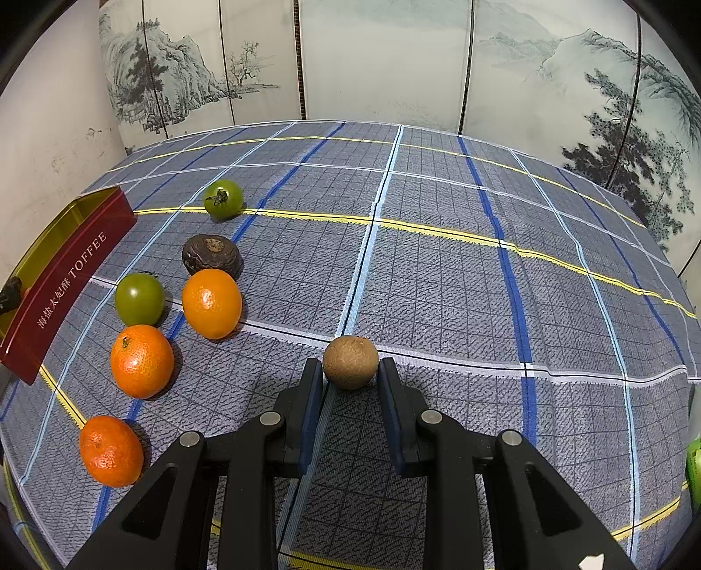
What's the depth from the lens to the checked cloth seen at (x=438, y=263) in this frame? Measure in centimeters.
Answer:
17.8 cm
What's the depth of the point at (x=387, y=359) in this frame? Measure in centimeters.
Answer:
11.3 cm
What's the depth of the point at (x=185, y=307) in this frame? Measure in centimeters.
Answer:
12.7 cm
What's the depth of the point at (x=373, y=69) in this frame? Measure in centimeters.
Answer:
56.6 cm
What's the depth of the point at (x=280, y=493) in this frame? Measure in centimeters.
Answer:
9.1 cm
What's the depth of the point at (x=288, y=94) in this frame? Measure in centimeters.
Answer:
70.1 cm
